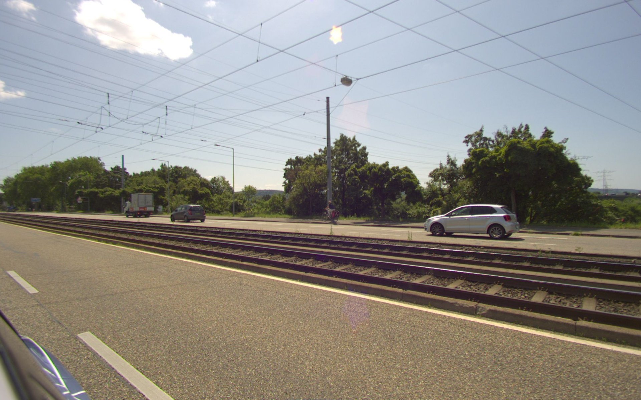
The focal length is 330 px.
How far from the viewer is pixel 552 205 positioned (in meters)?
24.3

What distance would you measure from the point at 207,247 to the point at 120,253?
9.43 feet

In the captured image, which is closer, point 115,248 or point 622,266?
point 622,266

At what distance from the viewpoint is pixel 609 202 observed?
24639 mm

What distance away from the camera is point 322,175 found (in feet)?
106

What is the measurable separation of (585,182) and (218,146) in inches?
1400

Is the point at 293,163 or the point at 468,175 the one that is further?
the point at 293,163

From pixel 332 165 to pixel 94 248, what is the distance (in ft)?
80.4

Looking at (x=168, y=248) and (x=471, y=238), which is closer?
(x=168, y=248)

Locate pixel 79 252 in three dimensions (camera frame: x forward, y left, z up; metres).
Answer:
(10.76, 7.61, -1.68)

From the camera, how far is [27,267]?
812 cm

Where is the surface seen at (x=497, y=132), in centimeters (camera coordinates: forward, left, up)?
(2674, -1465, 521)

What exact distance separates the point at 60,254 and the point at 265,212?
28811 millimetres

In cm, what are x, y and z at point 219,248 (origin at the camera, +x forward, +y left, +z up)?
(1196, 344, -175)

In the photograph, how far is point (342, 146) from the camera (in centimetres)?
3597

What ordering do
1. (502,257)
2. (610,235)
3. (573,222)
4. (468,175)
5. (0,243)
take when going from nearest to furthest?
(502,257)
(0,243)
(610,235)
(573,222)
(468,175)

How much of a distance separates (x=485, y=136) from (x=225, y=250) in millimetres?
19756

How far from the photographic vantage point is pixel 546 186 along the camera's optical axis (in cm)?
2049

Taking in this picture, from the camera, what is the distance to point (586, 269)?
7468 mm

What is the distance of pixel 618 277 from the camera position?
6255mm

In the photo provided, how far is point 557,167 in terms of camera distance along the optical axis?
1968cm

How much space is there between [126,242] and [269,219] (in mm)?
20358

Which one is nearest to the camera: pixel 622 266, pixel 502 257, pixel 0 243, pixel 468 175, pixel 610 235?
pixel 622 266
